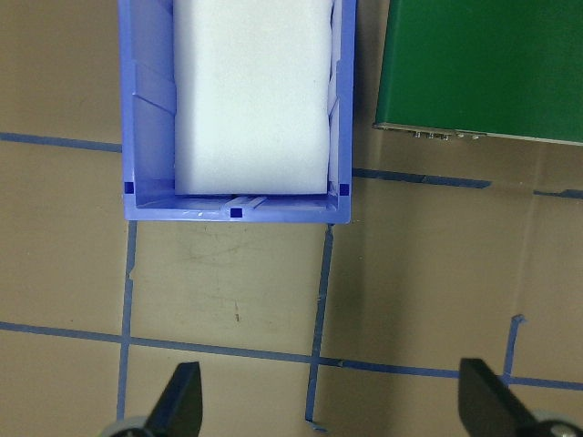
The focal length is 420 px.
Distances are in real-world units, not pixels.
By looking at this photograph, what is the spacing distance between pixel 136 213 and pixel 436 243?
0.340 metres

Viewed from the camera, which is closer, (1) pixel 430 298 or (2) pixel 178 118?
(2) pixel 178 118

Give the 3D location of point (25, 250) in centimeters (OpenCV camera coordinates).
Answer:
(-33.8, 4.0, 52.6)

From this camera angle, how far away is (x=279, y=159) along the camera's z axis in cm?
47.2

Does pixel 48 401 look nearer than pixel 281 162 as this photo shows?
No

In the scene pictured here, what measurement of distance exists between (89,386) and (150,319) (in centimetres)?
12.6

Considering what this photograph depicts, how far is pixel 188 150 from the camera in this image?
0.469 meters

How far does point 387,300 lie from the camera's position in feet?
1.702

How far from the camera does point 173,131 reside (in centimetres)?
46.2

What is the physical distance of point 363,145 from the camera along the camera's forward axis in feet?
1.622

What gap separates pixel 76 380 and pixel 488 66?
61.1 cm

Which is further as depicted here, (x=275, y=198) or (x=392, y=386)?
(x=392, y=386)

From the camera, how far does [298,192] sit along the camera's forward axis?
479 millimetres

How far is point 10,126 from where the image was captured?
0.506m

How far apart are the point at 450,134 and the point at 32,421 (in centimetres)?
63.3

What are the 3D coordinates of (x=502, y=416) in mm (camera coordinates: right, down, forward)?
(55, 52, 111)

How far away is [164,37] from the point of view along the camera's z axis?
434 millimetres

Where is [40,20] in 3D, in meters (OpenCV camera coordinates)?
(-0.296, -0.231, 0.488)

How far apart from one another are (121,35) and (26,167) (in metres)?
0.254

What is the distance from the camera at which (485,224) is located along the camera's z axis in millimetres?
502

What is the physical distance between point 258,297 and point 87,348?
231 mm
